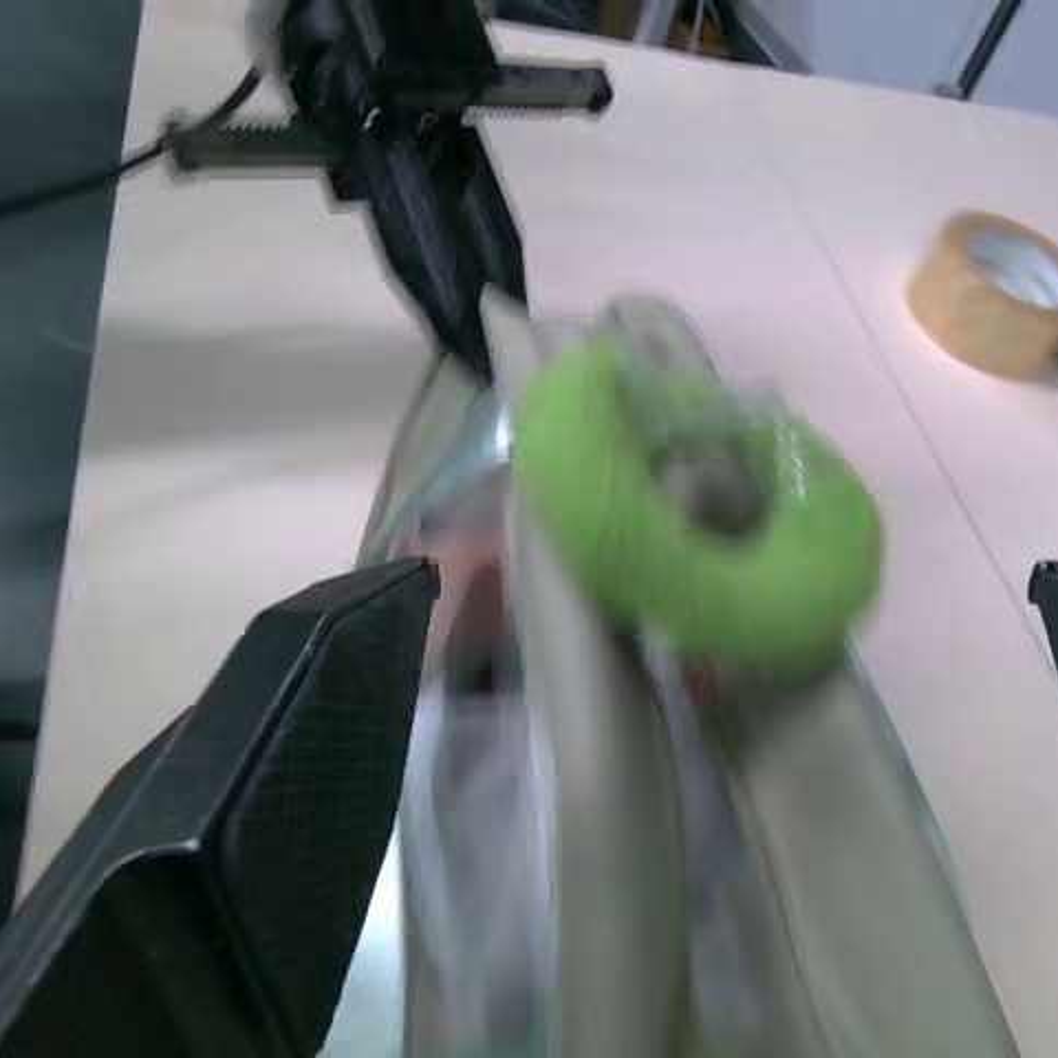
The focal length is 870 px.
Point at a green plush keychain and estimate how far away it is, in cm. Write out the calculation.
Pixel: (611, 527)
Edge pixels: (516, 424), (867, 603)
Apparent size = sqrt((867 - 516)**2 + (603 - 424)**2) = 394 px
Physical size ~ 6.3 cm
Distance from the camera = focal length * physical size / apparent size = 870 * 6.3 / 394 = 13.9 cm
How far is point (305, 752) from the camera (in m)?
0.067
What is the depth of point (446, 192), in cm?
21.8
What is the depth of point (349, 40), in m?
0.207
